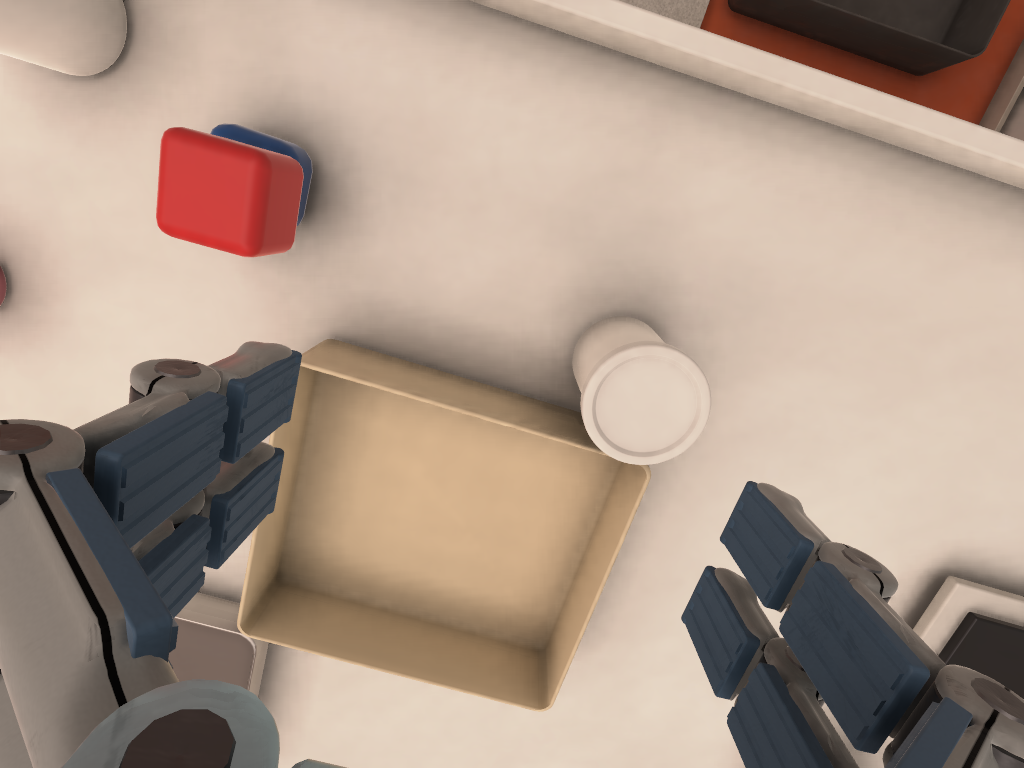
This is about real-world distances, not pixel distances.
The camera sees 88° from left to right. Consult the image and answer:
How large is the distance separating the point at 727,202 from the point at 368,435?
27.5 cm

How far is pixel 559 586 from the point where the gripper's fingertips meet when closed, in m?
0.29

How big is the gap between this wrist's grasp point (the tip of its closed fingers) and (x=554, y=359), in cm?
21.4

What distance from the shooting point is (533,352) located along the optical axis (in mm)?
352

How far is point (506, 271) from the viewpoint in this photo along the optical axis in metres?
0.34

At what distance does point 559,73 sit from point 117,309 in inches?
12.49

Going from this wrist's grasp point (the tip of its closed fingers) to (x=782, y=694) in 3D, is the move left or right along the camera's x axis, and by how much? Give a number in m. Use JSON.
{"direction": "right", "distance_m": 0.058}

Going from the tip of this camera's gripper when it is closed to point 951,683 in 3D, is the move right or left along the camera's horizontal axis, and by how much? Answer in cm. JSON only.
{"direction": "right", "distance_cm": 7.0}

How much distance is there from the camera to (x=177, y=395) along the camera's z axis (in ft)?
0.31

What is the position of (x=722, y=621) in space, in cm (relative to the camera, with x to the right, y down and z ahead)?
(5.3, 6.0, 13.5)

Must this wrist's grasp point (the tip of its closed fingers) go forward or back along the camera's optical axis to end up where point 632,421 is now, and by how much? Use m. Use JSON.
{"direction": "forward", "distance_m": 0.125}

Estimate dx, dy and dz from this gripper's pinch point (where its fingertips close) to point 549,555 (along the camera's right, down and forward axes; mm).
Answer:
(29, 97, 248)

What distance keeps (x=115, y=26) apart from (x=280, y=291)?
6.29 inches

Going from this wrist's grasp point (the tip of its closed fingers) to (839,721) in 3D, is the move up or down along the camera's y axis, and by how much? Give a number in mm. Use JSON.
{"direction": "down", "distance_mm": 30}

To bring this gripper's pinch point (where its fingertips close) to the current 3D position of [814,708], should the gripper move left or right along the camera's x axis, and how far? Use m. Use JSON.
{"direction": "right", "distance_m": 0.064}

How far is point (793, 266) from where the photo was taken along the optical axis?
33.1 centimetres

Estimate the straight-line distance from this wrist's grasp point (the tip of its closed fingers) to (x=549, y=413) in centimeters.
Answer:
19.4

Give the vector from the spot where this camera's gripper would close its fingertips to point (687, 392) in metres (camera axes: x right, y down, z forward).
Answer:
(0.089, -0.026, 0.119)

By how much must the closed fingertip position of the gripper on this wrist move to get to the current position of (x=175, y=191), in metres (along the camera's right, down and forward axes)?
(-0.151, -0.117, 0.095)

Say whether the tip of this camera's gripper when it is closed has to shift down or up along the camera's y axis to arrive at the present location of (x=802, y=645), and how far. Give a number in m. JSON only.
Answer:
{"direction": "down", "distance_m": 0.022}
